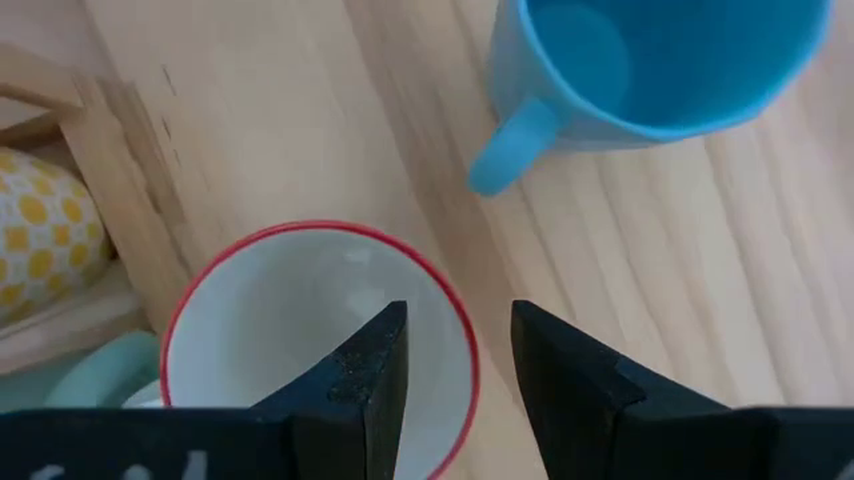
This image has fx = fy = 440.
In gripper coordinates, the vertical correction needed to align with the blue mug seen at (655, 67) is 6.1 centimeters up.
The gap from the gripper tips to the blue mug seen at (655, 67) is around 14.8 centimeters.
